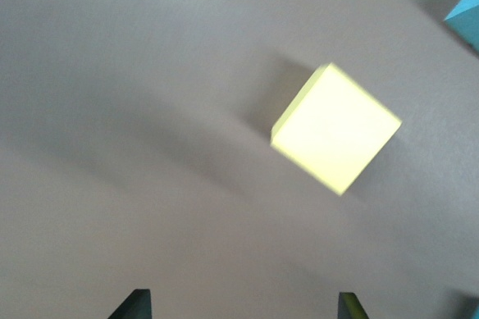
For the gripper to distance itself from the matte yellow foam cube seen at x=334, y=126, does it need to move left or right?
left
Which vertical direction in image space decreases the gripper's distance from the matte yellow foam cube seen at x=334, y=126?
up
